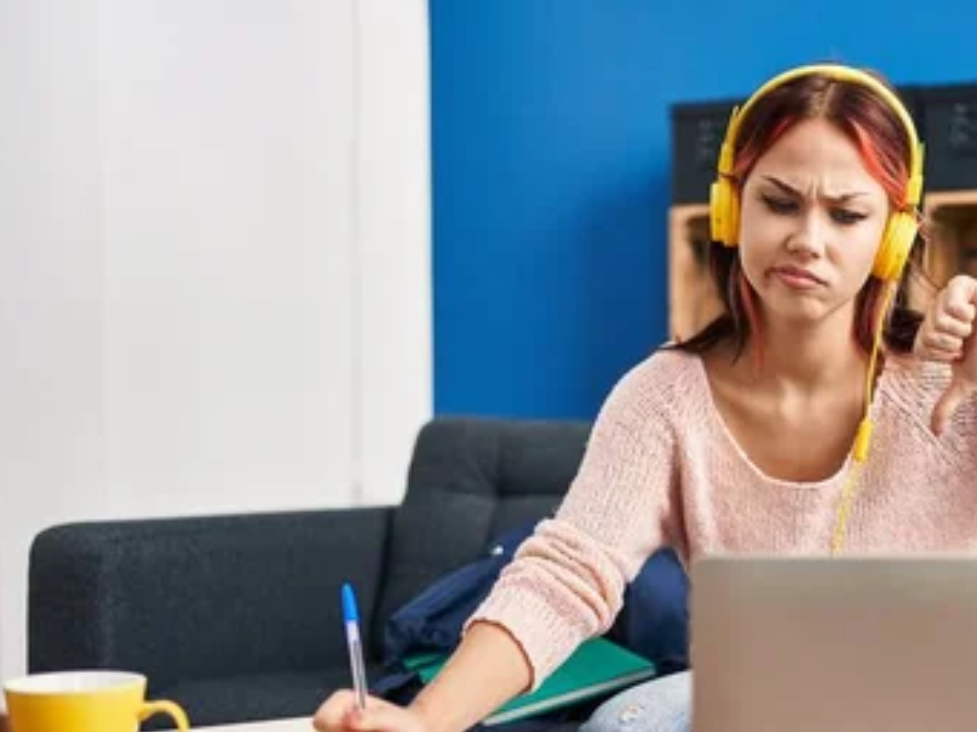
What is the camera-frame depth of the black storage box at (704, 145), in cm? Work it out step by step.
Opposite edges: (706, 101), (706, 204)
Actual span across the line of sight ≈ 21.3 cm
Apparent span = 204 − 101 = 103 px
Focal length ≈ 1680 px
Depth = focal length × actual span / apparent span = 1680 × 21.3 / 103 = 347.4 cm
